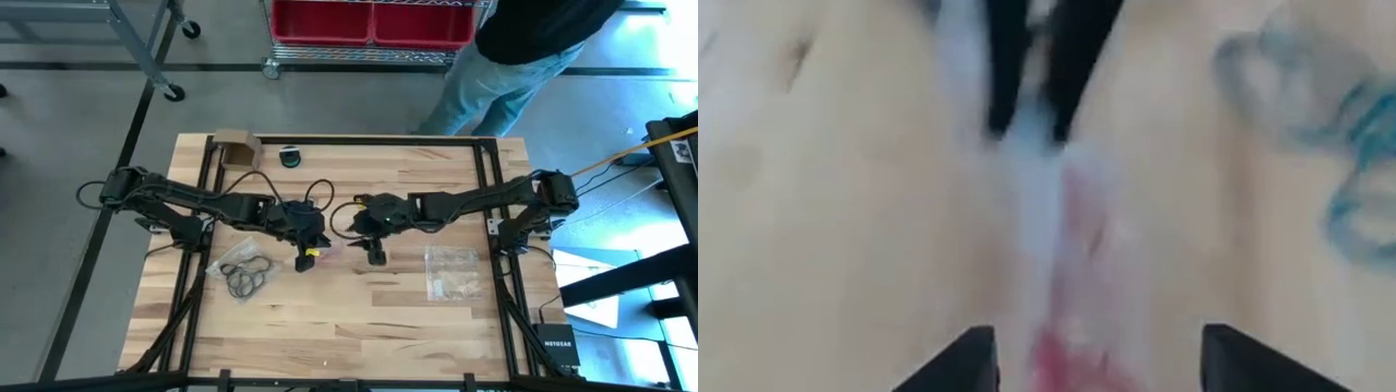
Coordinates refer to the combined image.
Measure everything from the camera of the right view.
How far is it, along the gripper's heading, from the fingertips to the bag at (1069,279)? 0.158 meters.
